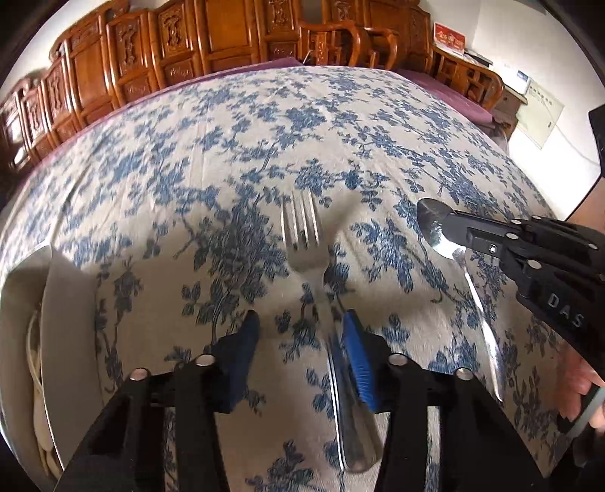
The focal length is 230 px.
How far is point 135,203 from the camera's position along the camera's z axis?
17.7 cm

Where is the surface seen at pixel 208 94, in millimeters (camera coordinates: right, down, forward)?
(-165, -289, 312)

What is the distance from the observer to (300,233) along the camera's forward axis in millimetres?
160

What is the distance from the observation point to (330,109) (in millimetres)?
265

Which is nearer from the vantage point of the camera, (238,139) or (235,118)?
(238,139)

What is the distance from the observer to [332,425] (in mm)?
100

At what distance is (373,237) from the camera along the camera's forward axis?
16.0 cm

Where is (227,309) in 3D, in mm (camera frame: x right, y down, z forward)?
(-44, 31, 132)

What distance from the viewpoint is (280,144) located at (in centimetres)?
21.5

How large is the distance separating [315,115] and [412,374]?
289 millimetres

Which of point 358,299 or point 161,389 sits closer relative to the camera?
point 161,389

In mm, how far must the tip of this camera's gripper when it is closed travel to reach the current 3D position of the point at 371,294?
45

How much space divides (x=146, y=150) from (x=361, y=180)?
0.262 meters

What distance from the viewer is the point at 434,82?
2.546ft

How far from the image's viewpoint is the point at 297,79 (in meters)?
0.341

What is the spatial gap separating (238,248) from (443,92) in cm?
108.8

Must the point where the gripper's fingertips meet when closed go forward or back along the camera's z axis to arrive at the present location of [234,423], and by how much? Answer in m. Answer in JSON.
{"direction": "back", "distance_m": 0.032}

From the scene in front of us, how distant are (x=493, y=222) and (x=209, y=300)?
0.580ft

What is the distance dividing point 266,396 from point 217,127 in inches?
11.04

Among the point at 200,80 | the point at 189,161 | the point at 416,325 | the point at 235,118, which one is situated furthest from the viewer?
the point at 200,80

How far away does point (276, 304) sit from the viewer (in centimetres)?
13.5

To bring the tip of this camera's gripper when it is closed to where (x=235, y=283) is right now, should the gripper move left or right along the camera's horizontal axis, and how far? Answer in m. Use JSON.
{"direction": "left", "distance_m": 0.042}

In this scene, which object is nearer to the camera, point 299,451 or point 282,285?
point 299,451

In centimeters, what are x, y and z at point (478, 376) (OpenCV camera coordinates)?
(11.8, 7.9, 10.7)

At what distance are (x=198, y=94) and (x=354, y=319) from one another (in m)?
0.446

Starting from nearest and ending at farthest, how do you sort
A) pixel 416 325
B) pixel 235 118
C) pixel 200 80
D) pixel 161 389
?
pixel 161 389
pixel 416 325
pixel 235 118
pixel 200 80

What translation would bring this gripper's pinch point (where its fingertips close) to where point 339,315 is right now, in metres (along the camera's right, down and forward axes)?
(0.022, -0.001, 0.001)
